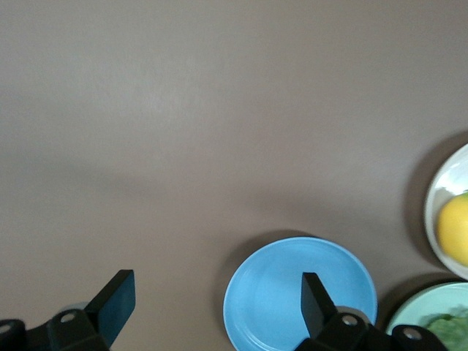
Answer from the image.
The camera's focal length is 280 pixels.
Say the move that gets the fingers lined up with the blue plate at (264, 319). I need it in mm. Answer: right: 49 millimeters, down: 152 millimeters
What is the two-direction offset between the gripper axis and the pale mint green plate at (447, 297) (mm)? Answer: right: 295 millimeters, down: 117 millimeters
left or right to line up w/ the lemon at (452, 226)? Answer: right
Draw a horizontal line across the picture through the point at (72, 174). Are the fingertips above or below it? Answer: below
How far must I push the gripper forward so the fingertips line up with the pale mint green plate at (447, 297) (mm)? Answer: 205 millimeters
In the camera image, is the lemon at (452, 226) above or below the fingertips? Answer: above
